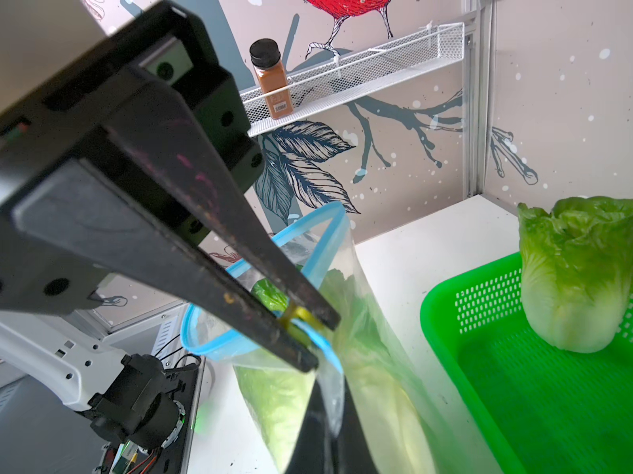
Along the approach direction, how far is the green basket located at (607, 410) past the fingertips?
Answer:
5.0 inches
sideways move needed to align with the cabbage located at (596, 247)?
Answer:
right 11.0 inches
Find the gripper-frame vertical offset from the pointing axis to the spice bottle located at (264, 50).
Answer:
up 5.4 inches
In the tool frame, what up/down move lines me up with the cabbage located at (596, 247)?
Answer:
down 1.9 inches
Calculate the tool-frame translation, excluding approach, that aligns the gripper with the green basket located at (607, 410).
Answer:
right 12.4 inches, down 8.4 inches
